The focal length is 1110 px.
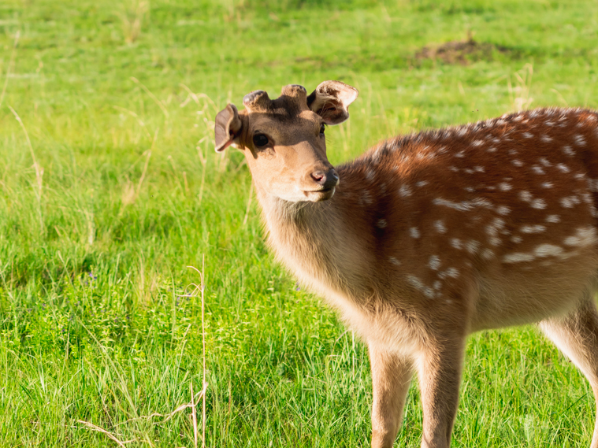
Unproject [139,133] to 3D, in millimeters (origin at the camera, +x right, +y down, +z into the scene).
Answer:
(-1602, -914, 11220)

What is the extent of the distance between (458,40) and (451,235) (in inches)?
585

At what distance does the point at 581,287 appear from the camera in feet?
15.3

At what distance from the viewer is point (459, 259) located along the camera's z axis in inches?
172

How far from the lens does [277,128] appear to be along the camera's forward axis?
13.4 ft

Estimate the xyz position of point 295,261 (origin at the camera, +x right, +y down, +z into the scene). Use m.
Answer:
(-0.01, 0.14, 4.34)

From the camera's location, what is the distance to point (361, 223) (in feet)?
14.1

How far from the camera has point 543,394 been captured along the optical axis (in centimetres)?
538

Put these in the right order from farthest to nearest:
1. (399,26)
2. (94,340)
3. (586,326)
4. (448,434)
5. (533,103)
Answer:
(399,26) > (533,103) > (94,340) > (586,326) > (448,434)

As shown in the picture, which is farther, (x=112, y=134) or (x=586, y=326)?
(x=112, y=134)

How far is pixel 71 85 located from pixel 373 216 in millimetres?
11853

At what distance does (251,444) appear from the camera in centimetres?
483

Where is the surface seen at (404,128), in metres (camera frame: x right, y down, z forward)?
(1.12, -1.01, 11.65)

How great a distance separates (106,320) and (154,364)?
0.66 m

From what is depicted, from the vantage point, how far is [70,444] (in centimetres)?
479

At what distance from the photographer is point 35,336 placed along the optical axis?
587 centimetres

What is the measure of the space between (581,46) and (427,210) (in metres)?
15.1

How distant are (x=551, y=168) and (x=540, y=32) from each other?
15864mm

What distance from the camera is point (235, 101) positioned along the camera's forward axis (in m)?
13.4

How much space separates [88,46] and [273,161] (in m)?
14.9

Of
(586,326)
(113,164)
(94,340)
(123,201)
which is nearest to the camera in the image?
(586,326)

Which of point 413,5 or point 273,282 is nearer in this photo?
point 273,282
